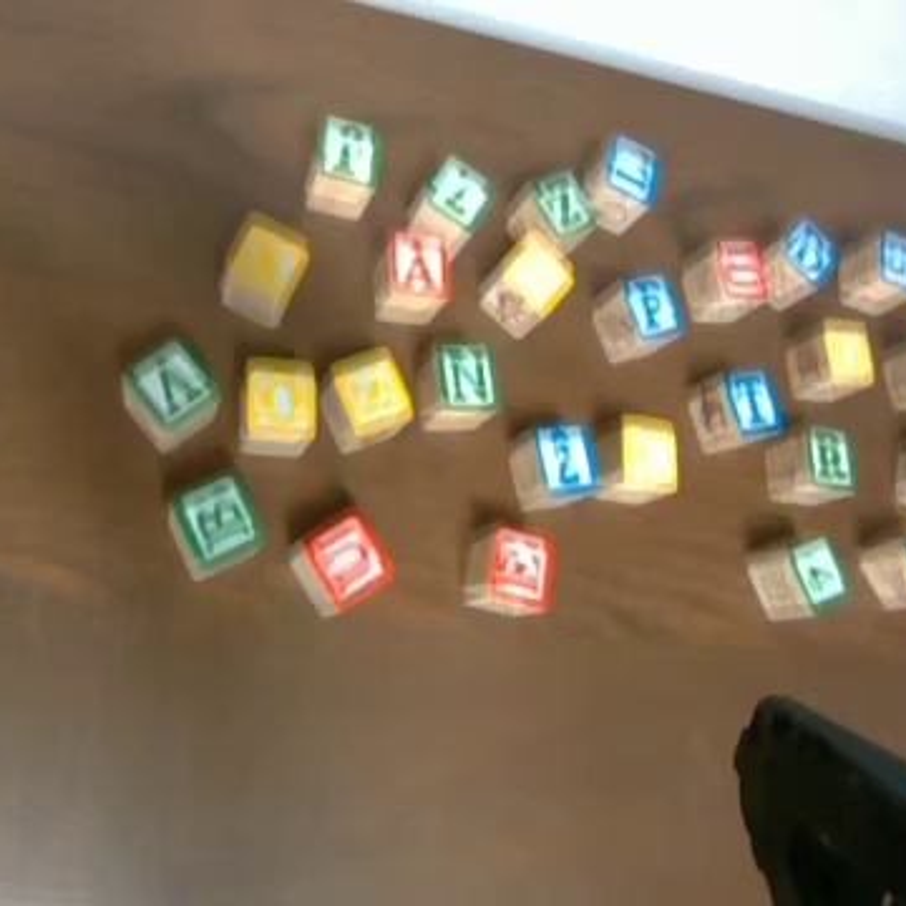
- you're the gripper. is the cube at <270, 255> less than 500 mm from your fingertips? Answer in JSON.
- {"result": true}
